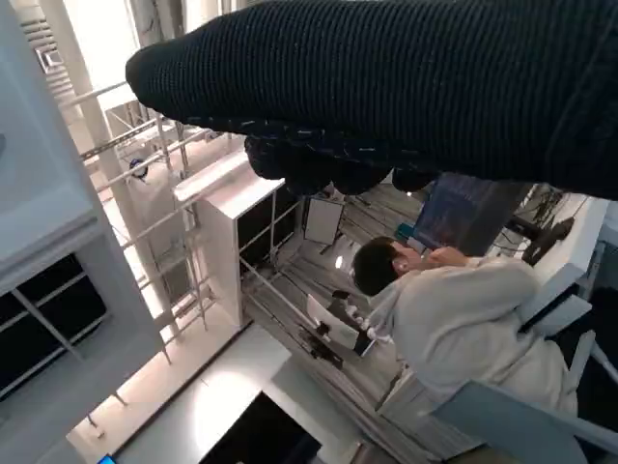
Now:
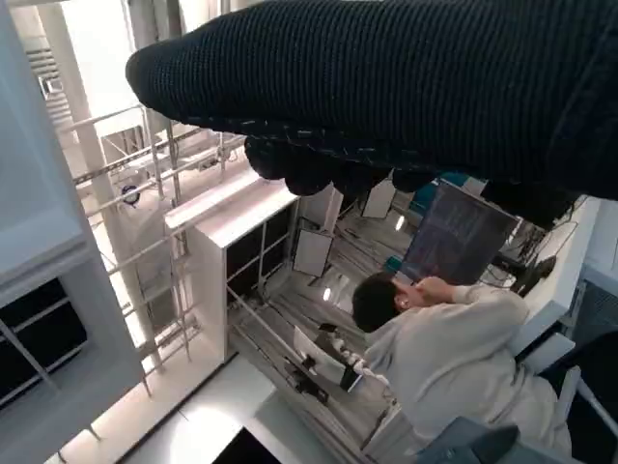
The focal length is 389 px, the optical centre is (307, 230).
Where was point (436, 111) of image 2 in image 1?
on the gripper
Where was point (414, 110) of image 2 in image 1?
on the gripper
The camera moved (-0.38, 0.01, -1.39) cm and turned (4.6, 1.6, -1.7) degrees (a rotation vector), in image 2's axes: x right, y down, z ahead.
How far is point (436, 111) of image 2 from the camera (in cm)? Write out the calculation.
Match in image 1: it moves with the camera, so can't triangulate
Depth ≈ 6.1 cm
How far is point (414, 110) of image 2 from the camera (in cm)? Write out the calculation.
Match in image 1: it moves with the camera, so can't triangulate
Depth ≈ 6.2 cm
